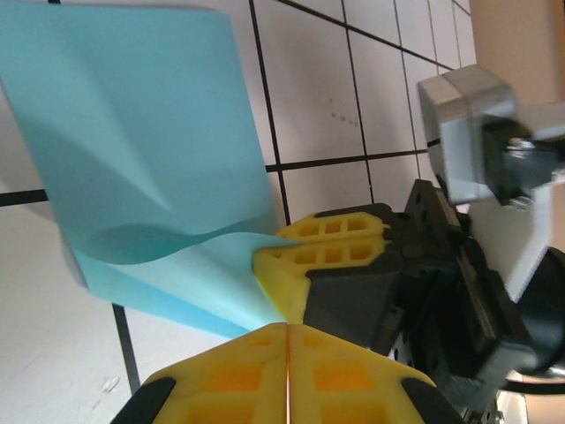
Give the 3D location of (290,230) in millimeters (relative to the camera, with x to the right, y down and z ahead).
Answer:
(5, 9, 178)

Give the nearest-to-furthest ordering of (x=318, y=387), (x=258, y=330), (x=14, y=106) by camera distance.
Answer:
(x=318, y=387) → (x=258, y=330) → (x=14, y=106)

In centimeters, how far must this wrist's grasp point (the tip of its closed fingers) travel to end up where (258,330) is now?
1.3

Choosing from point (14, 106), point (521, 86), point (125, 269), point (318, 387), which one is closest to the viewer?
point (318, 387)

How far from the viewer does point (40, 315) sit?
0.363 feet

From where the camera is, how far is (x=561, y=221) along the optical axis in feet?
1.800

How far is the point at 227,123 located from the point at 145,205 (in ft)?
0.196

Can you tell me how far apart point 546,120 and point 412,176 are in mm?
234

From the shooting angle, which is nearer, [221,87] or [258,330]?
[258,330]

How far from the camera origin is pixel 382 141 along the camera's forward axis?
0.291m

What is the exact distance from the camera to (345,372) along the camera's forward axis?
72 mm

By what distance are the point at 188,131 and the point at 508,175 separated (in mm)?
124

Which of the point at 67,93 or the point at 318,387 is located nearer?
the point at 318,387

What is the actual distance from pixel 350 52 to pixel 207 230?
18.7 cm

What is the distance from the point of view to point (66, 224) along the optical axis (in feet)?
0.387

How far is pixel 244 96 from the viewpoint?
18.2cm

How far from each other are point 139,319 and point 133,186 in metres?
0.051

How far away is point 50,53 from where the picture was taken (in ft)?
0.386

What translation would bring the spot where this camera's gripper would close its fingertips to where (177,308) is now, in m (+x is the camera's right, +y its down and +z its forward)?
(-0.044, 0.005, 0.051)

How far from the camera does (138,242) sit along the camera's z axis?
13.6cm

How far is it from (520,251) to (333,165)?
13.0cm

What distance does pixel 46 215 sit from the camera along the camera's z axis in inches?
4.48

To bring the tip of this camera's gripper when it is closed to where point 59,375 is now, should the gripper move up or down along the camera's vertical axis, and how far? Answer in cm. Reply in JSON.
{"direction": "down", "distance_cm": 1.9}

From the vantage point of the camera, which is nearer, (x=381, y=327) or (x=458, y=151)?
(x=458, y=151)

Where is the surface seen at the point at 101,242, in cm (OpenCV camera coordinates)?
(-6.5, 1.0, 12.6)

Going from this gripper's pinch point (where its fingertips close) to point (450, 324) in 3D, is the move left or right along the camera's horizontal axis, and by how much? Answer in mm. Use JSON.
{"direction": "right", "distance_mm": 66}

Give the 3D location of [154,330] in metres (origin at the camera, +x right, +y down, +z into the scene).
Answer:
(-0.050, 0.046, 0.138)
